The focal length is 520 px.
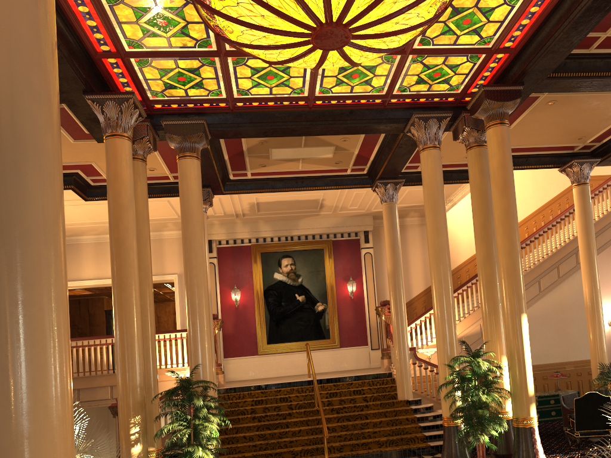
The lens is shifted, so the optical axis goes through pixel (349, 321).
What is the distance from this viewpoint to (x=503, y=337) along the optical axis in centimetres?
855

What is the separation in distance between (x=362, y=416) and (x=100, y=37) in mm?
7963

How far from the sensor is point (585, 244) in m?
11.5

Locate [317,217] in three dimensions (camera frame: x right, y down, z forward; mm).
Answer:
(-931, -3204, 16063)

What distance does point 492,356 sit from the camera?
28.0ft

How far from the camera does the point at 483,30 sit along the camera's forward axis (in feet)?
22.5

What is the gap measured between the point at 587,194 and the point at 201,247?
8515 millimetres

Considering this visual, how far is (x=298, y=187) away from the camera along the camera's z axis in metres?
11.9

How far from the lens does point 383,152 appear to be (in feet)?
35.0

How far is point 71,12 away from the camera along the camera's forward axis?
5.78 metres

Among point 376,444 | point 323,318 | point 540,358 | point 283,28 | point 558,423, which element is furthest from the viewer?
point 323,318

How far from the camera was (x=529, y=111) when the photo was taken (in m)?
9.50

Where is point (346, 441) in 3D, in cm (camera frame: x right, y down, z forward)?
(3, 238, 1033)

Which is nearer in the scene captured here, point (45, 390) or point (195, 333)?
point (45, 390)

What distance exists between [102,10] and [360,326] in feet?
38.4

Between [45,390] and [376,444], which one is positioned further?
[376,444]

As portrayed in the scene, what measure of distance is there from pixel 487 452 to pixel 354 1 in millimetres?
7676

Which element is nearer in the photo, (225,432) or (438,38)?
(438,38)

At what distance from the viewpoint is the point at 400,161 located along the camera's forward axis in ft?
34.8

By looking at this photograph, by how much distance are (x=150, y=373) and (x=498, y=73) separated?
6.92m

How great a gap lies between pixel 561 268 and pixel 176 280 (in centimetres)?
1115

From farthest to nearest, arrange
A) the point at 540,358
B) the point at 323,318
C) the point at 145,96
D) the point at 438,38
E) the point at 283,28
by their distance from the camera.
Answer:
the point at 323,318, the point at 540,358, the point at 145,96, the point at 438,38, the point at 283,28

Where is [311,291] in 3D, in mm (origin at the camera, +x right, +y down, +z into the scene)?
(-1120, -946, 16309)
